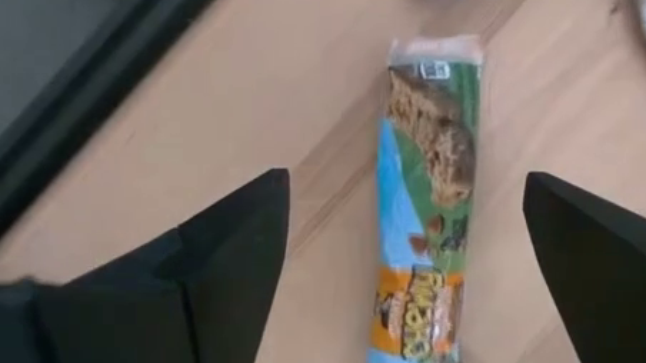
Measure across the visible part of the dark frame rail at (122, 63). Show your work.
Physical size: about 2.5 cm
Opposite edges: (92, 36), (140, 79)
Size in the image = sqrt((140 - 92)^2 + (79 - 36)^2) = 64 px
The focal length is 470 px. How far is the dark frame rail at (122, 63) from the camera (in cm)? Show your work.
Depth = focal length * physical size / size in the image = 470 * 2.5 / 64 = 18.4 cm
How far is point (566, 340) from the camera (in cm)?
18.3
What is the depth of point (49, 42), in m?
0.954
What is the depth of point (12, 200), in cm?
19.1
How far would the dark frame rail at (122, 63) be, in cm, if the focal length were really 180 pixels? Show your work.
Depth = focal length * physical size / size in the image = 180 * 2.5 / 64 = 7.0 cm
